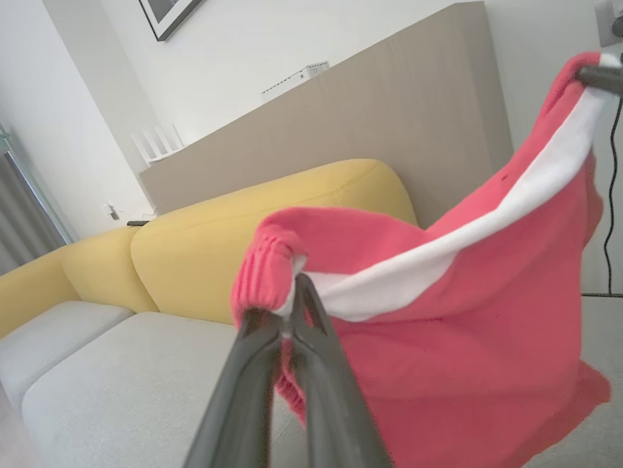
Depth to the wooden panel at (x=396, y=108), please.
I'd say 832 millimetres.
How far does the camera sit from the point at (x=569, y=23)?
Roughly 822 millimetres.
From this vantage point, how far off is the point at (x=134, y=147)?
The camera is 1639 millimetres from the point at (x=134, y=147).
